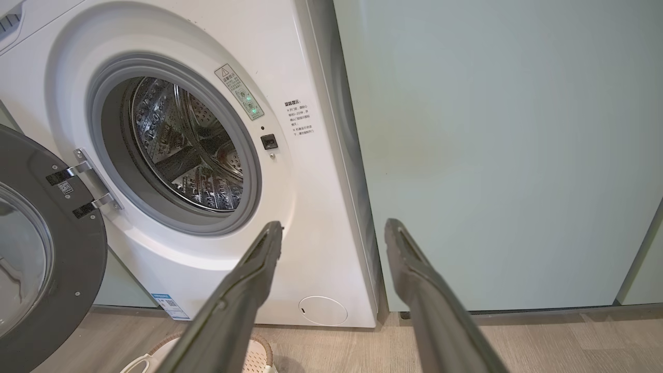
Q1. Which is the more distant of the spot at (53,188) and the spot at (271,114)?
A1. The spot at (53,188).

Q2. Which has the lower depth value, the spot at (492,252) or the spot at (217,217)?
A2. The spot at (492,252).

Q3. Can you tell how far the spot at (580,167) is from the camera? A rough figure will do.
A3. 13in.

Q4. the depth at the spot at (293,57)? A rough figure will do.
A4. 12in.

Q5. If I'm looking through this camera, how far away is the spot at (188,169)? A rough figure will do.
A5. 27in.

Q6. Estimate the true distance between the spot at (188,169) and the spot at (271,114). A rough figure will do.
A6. 17in.

